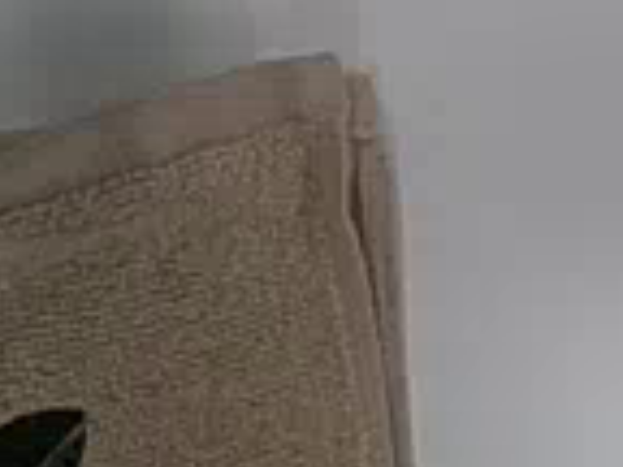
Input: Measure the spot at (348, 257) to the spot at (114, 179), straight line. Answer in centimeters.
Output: About 5.9 cm, straight-line.
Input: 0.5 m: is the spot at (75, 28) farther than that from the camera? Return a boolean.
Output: False
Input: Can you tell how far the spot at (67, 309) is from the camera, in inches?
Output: It's 8.7 in away.
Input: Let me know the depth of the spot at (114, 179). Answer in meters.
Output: The spot at (114, 179) sits about 0.216 m away.
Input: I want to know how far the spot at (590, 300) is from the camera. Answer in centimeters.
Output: Somewhere near 26.7 cm.
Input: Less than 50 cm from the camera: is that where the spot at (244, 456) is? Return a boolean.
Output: True
